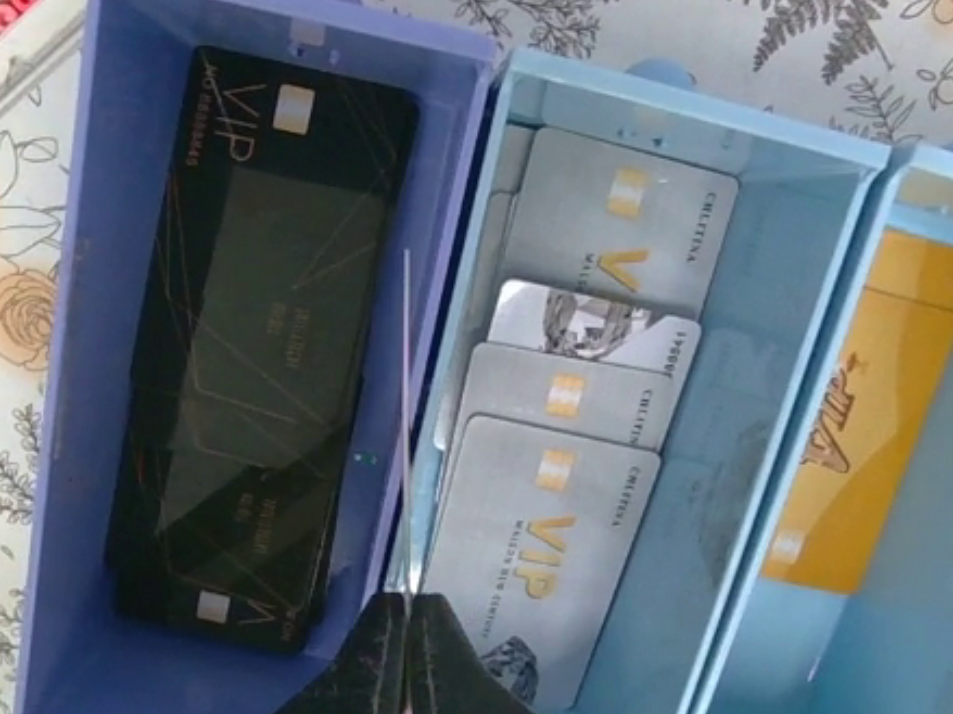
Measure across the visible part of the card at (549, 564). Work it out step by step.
Real span ≈ 5.4 cm
Opposite edges: (439, 528), (616, 587)
Apparent span = √((616 - 439)² + (587 - 528)²) = 187 px
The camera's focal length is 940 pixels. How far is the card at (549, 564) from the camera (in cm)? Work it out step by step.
Distance = focal length · real span / apparent span = 940 · 5.4 / 187 = 27.1 cm
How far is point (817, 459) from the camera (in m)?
0.263
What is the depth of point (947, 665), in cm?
23.4
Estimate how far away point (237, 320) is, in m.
0.239
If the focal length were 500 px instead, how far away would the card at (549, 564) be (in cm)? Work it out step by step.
Distance = focal length · real span / apparent span = 500 · 5.4 / 187 = 14.4 cm
